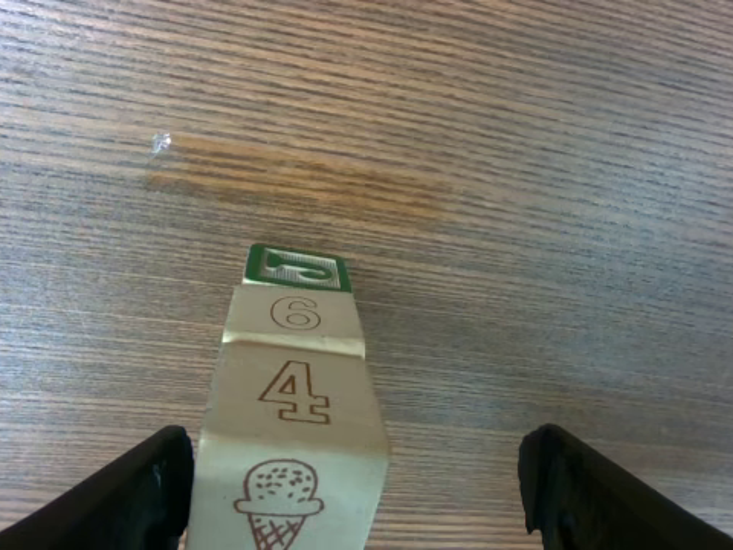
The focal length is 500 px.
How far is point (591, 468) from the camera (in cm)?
7.4
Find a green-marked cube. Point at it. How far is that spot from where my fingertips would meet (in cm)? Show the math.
Where the fingertips would meet: pixel (362, 452), depth ≈ 9.5 cm
Green-marked cube: pixel (281, 266), depth ≈ 14.4 cm
Ahead = object depth - fingertip depth = 14.4 - 9.5 = 4.9 cm
Right of the fingertips ≈ -2.4 cm
Down from the fingertips ≈ -3.7 cm
Straight-line distance = sqrt(ahead^2 + right^2 + down^2) = sqrt(4.9^2 + (-2.4)^2 + (-3.7)^2) = 6.6 cm
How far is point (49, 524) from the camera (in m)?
0.059
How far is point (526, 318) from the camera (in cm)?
17.8
